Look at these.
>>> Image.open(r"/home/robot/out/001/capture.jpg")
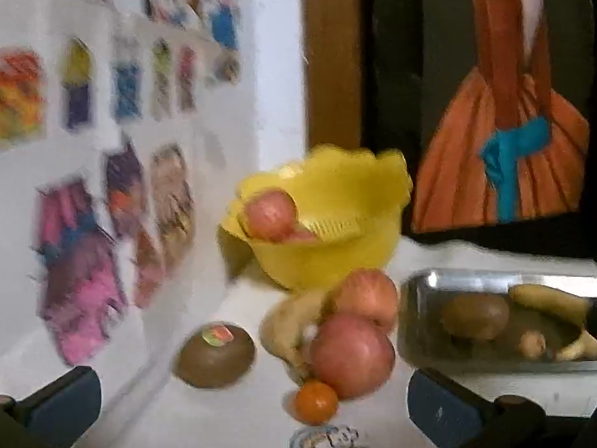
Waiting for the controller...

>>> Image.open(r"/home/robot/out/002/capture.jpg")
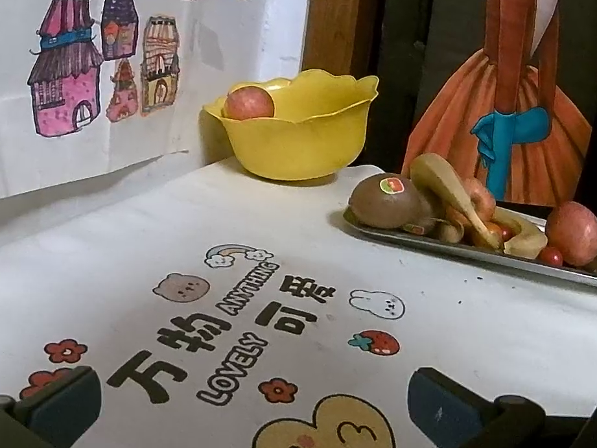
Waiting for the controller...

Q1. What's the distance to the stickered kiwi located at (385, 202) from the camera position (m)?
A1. 0.408

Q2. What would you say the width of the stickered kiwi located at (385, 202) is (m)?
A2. 0.067

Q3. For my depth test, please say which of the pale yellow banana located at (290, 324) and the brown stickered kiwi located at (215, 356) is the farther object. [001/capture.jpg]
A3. pale yellow banana

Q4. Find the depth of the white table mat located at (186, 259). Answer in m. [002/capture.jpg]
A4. 0.349

